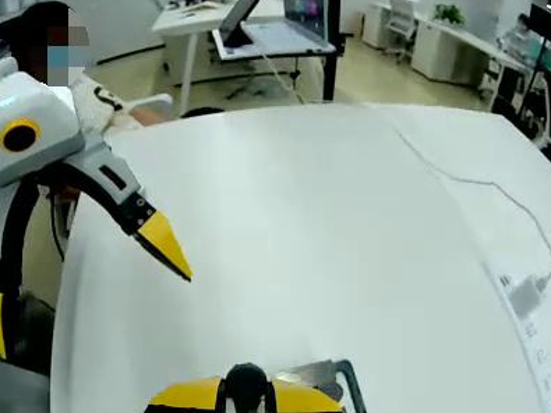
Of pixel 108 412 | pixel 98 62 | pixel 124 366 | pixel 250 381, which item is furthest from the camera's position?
pixel 98 62

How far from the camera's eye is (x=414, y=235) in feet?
1.238

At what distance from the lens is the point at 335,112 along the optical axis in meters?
0.606

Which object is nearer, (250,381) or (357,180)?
(250,381)

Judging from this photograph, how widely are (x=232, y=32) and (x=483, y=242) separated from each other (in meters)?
0.673

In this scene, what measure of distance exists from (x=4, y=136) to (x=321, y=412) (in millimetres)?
207

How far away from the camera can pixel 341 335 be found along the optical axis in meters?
0.278

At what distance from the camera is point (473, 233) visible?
0.387 metres

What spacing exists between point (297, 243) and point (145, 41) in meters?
4.193

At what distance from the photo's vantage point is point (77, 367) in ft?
0.735

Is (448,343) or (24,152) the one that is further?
(448,343)

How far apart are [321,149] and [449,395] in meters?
0.412

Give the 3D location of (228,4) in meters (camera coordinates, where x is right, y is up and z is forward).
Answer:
(-0.342, 1.771, 2.125)

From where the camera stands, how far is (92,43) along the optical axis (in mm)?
3060

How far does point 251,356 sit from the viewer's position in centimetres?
25.7

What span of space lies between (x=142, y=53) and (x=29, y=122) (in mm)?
4314

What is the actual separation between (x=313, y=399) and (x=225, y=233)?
292 mm

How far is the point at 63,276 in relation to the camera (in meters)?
0.299

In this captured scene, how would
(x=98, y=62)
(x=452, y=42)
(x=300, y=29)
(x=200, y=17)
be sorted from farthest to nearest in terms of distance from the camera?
(x=98, y=62) > (x=452, y=42) > (x=200, y=17) > (x=300, y=29)

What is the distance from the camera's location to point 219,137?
51.7 cm

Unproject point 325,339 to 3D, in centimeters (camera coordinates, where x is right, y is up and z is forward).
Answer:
(5.3, -13.2, 27.4)

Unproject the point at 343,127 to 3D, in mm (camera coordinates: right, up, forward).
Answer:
(136, 155, 559)

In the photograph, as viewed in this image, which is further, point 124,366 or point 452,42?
point 452,42
